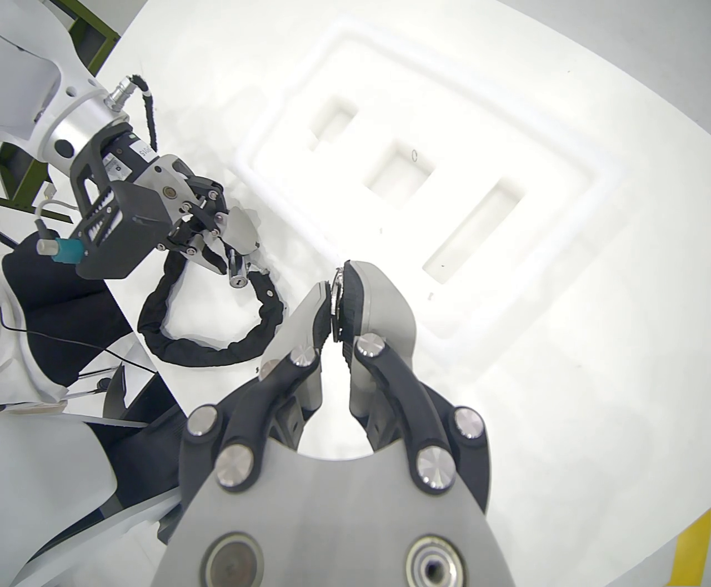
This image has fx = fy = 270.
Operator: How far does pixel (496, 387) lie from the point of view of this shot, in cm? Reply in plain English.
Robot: Around 23.0 cm.
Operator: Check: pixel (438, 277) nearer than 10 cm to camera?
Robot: No
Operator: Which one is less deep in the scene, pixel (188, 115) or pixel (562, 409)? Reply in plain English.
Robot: pixel (562, 409)
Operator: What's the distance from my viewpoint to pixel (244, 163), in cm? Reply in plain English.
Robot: Its depth is about 27.9 cm.
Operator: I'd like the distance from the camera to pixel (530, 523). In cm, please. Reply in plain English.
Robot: I'd say 21.3 cm.
